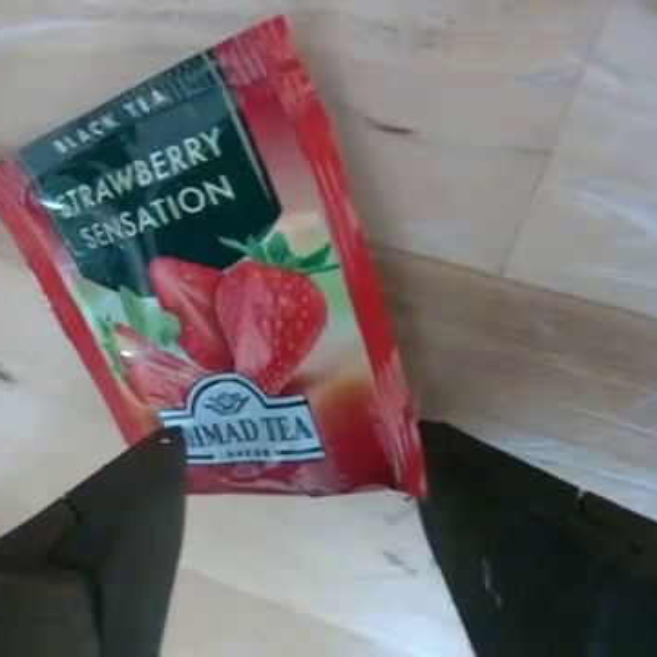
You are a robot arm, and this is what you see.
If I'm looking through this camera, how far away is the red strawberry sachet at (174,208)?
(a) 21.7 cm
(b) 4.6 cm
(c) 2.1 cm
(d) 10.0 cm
(d)
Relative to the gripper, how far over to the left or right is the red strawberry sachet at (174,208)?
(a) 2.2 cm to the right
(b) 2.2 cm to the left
(b)
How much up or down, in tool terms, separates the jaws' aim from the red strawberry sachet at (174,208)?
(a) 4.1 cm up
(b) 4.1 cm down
(a)
